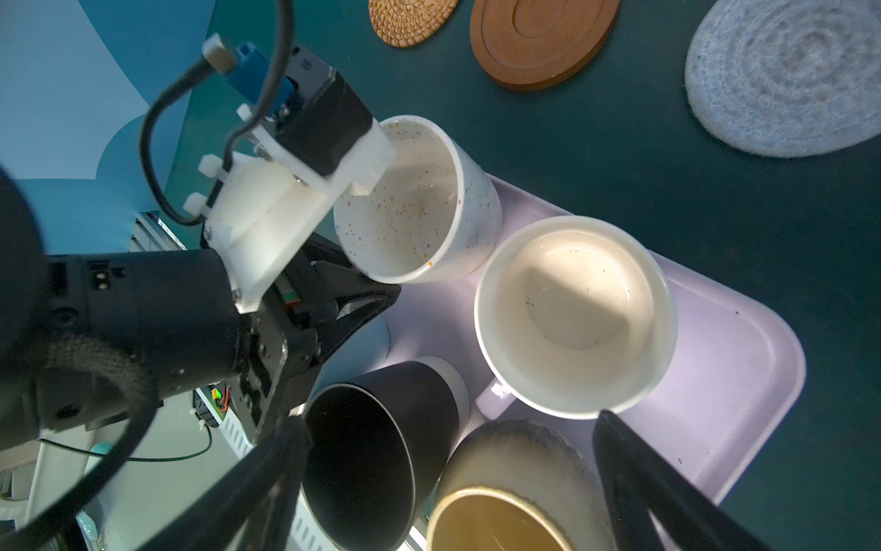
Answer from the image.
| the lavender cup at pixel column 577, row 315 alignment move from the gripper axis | right: 0.095 m, then down: 0.042 m |
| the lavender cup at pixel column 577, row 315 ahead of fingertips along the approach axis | 0.109 m |
